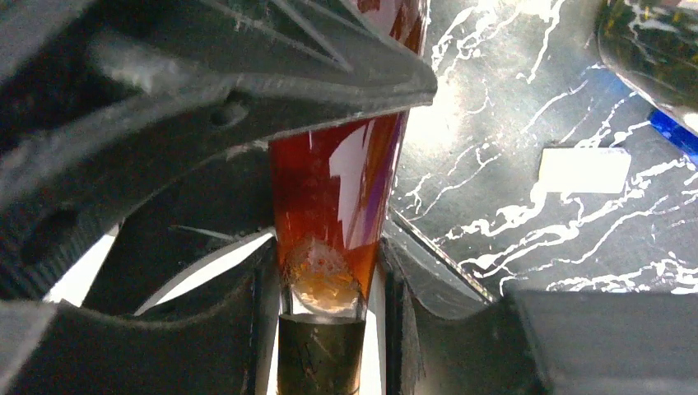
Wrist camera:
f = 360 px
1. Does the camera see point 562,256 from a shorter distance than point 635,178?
No.
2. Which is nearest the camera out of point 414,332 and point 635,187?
point 414,332
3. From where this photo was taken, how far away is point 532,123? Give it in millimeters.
272
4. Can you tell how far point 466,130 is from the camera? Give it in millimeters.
288
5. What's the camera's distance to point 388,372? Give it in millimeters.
97
